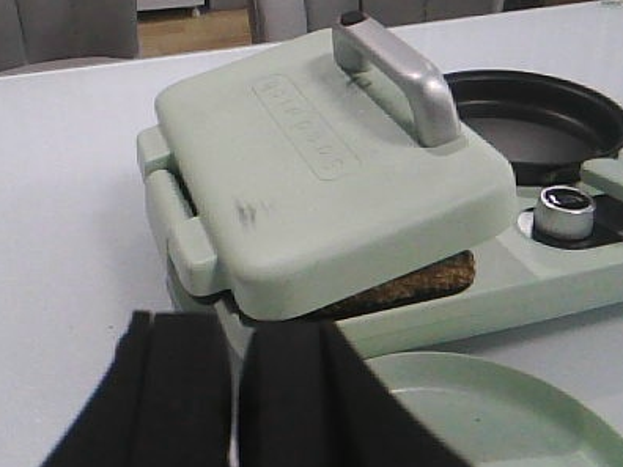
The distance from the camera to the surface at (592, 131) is 604 mm.
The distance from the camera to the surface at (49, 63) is 1670 mm.
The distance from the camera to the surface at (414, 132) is 454 mm.
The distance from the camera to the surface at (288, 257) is 396 mm.
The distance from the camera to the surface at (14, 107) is 784 mm.
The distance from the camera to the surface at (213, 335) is 106 mm.
